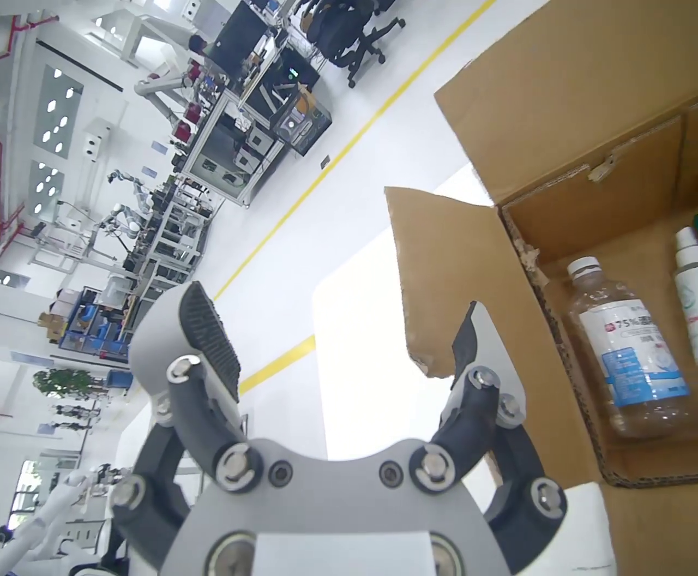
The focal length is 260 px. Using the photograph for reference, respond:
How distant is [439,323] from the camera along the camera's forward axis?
0.175m

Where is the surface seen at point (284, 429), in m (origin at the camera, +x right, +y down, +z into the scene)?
(-0.329, 0.819, 1.535)

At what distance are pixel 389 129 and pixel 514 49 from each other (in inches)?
73.76

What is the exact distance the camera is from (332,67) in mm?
3121

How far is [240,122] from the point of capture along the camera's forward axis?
128.64 inches

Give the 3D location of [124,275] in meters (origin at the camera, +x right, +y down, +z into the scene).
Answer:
(-4.188, -0.302, 4.880)

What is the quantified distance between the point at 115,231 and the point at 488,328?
617.7 centimetres

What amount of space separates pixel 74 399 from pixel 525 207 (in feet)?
26.931

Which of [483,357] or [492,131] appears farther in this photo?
[492,131]

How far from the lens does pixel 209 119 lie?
9.226ft

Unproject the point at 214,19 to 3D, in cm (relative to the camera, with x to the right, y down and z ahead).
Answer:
(-198.4, -426.0, 374.1)

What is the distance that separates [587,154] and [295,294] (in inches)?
72.54

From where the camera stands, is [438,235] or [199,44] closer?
[438,235]

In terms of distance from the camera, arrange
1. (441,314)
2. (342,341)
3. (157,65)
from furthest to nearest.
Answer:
(157,65) → (342,341) → (441,314)

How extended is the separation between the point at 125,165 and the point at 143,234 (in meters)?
1.954

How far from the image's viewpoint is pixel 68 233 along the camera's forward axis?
4741mm

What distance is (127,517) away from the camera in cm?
5.7

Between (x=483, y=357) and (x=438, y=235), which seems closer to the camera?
(x=483, y=357)

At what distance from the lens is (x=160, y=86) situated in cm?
278.2

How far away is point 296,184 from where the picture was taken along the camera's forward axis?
265.3 cm

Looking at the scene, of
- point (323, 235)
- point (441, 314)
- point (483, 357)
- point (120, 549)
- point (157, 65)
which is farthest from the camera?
point (157, 65)

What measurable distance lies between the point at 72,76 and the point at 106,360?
18.546ft

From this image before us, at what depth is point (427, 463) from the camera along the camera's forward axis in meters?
0.057
